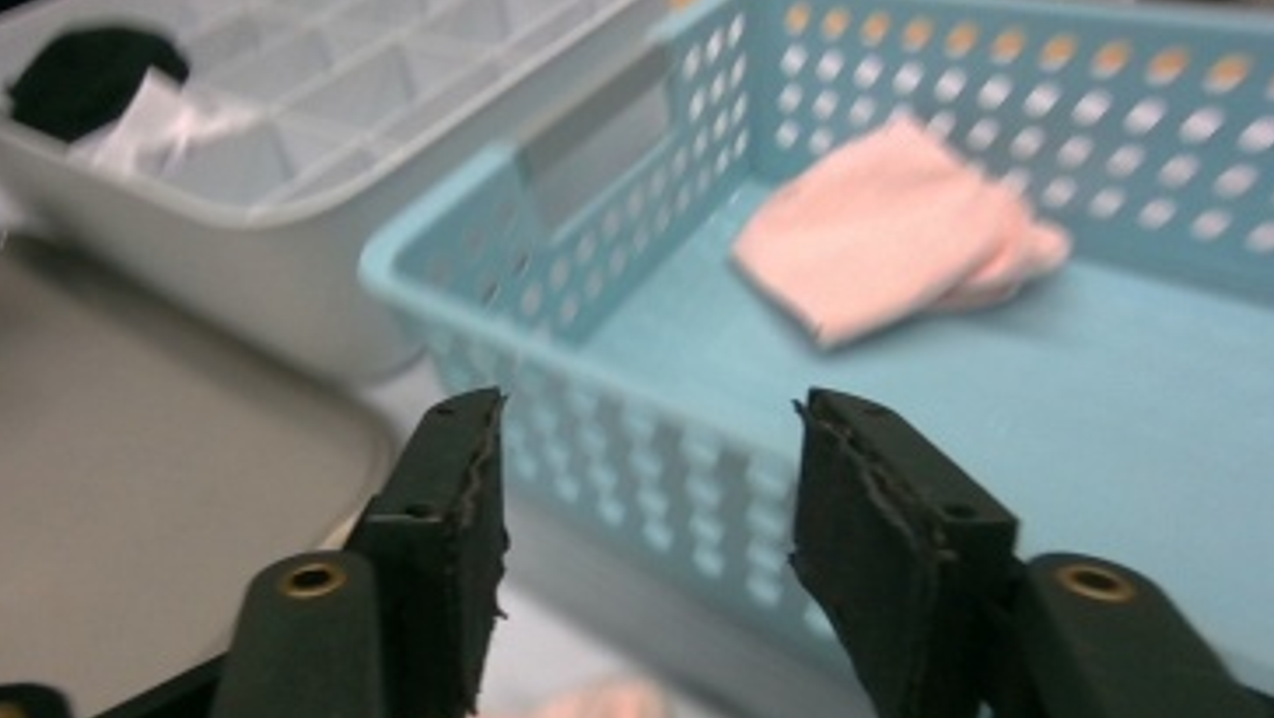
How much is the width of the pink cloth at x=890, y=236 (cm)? 7.9cm or so.
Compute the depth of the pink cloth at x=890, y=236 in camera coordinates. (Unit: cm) 26.0cm, roughly.
